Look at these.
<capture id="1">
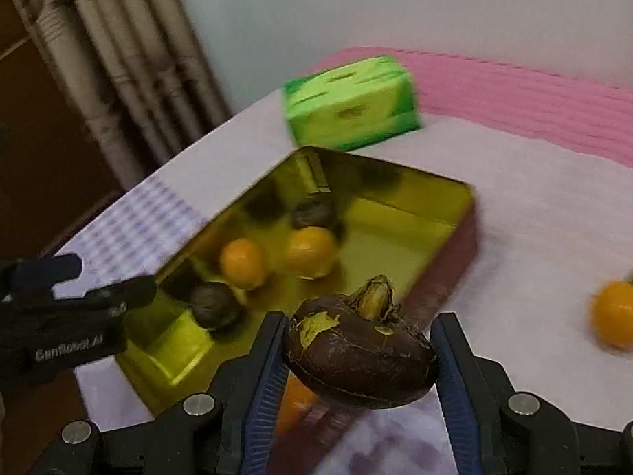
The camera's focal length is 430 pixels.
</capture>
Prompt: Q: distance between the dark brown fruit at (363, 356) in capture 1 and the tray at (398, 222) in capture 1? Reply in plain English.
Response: Somewhere around 23.6 cm.

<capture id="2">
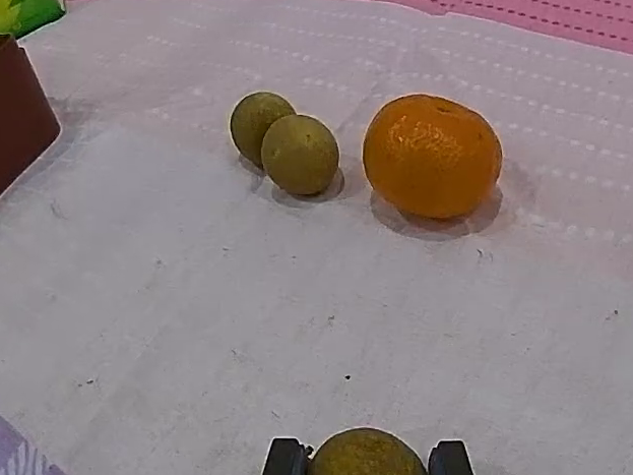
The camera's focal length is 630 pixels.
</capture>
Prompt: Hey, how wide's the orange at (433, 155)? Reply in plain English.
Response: The orange at (433, 155): about 3.9 cm.

